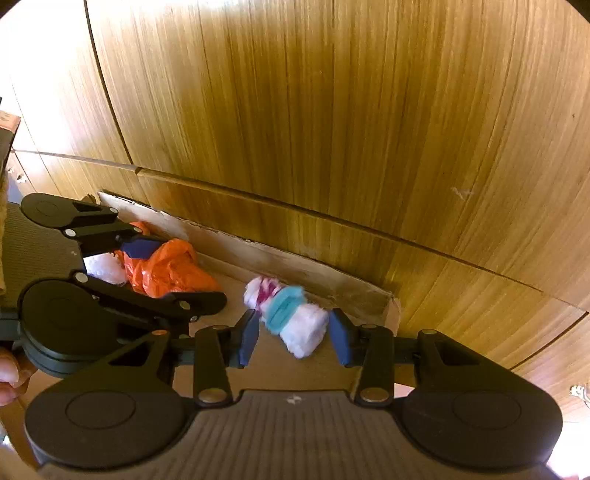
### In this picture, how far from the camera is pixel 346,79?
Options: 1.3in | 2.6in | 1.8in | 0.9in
2.6in

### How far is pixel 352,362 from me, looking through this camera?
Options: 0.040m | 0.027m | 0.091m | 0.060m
0.091m

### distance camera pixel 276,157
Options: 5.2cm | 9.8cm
9.8cm

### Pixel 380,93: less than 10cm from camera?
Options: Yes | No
Yes

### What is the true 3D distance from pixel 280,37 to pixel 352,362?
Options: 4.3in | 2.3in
4.3in

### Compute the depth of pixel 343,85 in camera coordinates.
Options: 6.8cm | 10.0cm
6.8cm

